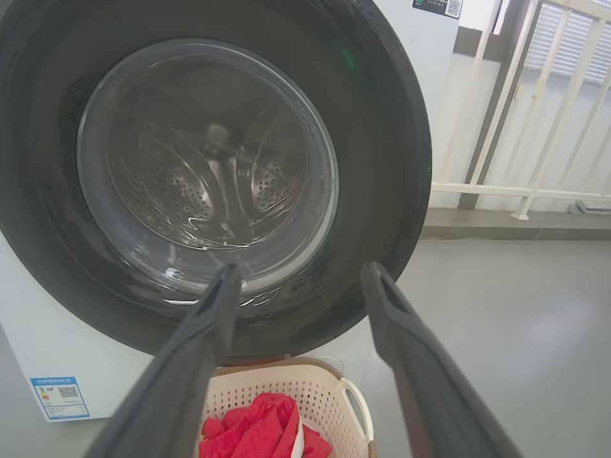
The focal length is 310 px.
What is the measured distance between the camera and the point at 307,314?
0.428m

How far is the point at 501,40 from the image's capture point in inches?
52.66

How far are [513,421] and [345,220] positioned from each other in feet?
1.919

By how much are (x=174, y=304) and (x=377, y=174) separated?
0.317 metres

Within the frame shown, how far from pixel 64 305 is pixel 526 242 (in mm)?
1814

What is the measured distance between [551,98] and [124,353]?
192.1cm

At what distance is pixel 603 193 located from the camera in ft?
5.666

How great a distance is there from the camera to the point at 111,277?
1.269ft

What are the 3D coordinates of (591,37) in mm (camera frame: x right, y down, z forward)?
(1274, -854, 1291)

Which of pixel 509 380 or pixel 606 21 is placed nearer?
pixel 509 380

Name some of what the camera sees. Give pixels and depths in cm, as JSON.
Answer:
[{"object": "perforated steel drum", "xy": [199, 191], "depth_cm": 43.2}]

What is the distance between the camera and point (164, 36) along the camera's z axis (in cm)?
29.3

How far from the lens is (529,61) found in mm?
1345

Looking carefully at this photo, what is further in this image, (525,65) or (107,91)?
(525,65)

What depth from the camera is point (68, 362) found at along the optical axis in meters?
0.457

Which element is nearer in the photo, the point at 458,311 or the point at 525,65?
the point at 458,311

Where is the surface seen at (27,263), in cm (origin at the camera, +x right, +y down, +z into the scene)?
(-32.6, 4.0, 34.7)

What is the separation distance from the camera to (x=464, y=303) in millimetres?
998
